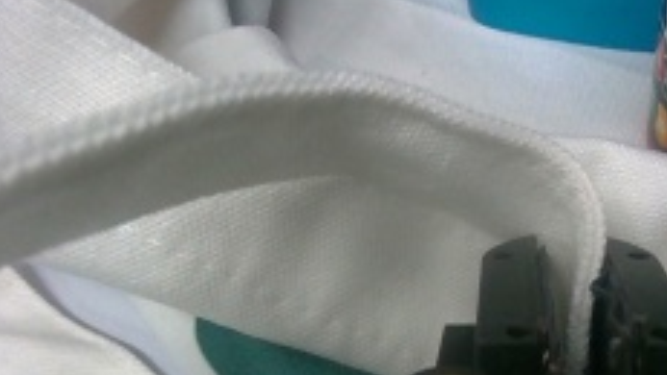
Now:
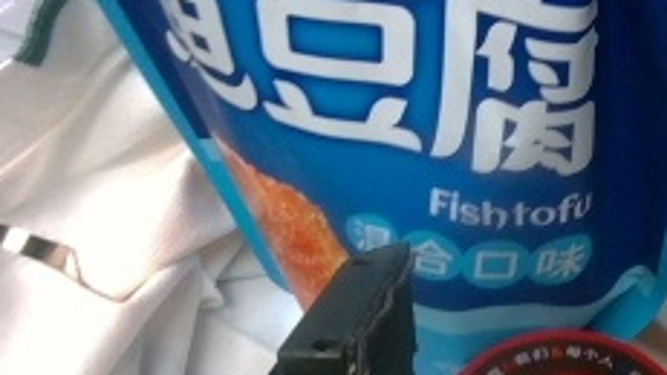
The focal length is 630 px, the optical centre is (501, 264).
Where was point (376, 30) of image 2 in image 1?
out of view
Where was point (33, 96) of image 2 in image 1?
out of view
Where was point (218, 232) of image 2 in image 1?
out of view
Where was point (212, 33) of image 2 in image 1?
out of view
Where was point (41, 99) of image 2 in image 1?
out of view
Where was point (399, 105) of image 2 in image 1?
out of view
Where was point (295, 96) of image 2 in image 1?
out of view
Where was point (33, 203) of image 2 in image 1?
out of view
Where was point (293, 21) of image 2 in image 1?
out of view
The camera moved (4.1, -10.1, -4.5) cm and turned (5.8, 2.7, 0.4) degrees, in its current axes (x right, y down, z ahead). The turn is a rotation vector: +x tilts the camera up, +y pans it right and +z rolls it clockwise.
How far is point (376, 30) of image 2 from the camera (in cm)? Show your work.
Same point in image 1: out of view, so can't triangulate
Depth: about 12.0 cm
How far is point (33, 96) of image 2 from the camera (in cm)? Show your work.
Same point in image 1: out of view, so can't triangulate
Depth: about 19.6 cm
